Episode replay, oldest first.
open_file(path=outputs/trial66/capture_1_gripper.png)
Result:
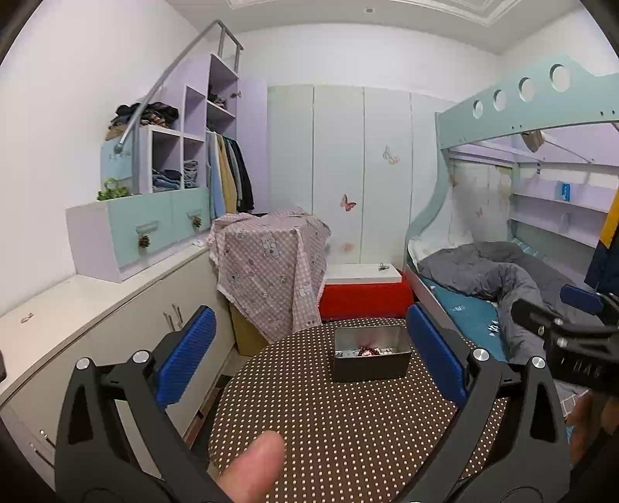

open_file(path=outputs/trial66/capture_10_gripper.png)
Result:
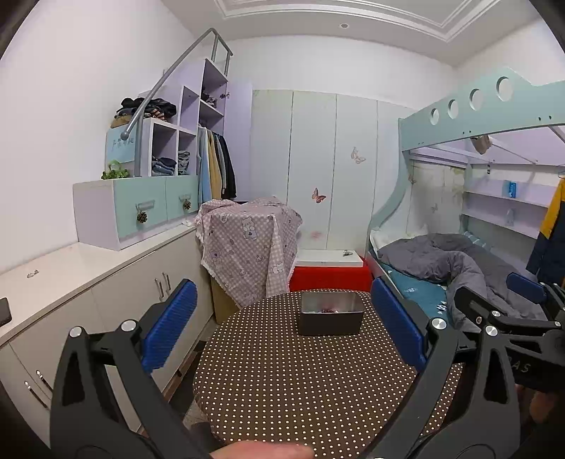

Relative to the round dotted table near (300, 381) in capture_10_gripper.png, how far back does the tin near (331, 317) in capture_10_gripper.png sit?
12.0 centimeters

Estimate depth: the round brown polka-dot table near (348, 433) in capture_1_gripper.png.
27.1 centimeters

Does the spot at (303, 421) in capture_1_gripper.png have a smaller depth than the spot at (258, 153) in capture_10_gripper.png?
yes

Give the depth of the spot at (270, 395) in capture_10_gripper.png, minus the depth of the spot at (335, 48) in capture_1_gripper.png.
-124.6 centimeters

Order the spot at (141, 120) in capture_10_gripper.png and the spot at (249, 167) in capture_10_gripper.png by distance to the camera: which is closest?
the spot at (141, 120) in capture_10_gripper.png

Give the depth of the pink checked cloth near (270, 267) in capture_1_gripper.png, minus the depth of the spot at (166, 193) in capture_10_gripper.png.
16.8 centimeters

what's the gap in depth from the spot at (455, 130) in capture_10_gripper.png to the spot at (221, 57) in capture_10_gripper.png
73.8 centimeters

